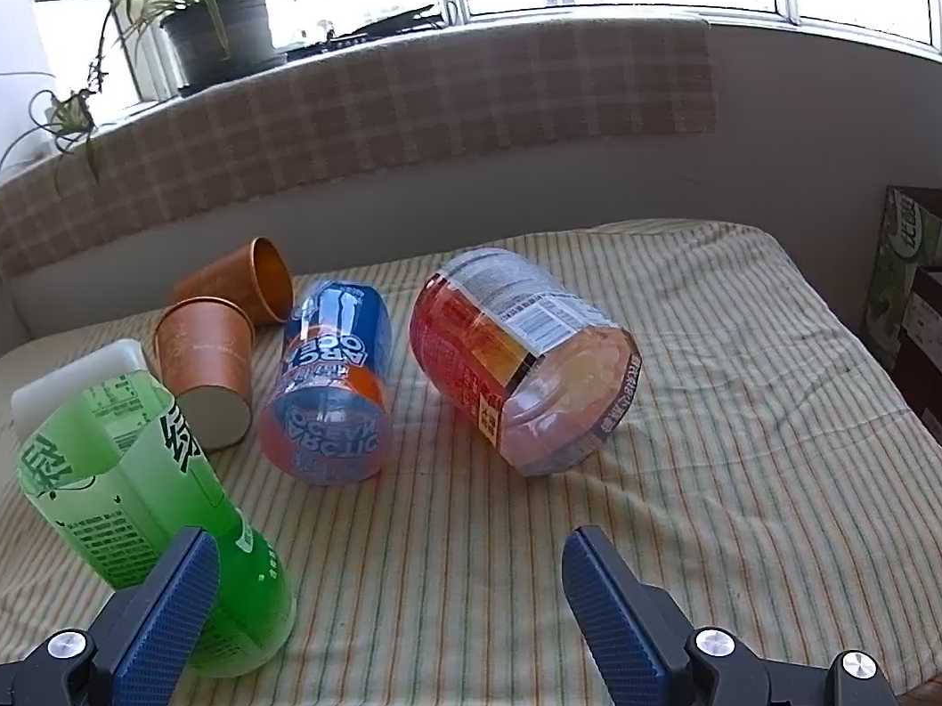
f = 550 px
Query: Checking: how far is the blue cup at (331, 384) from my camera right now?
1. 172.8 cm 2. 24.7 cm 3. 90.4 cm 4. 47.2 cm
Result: 2.
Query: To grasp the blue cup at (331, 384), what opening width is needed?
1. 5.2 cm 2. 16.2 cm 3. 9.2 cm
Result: 1.
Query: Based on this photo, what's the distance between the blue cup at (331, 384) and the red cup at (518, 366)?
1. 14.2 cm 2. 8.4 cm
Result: 2.
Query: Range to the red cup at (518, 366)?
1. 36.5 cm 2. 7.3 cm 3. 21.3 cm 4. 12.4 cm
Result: 3.
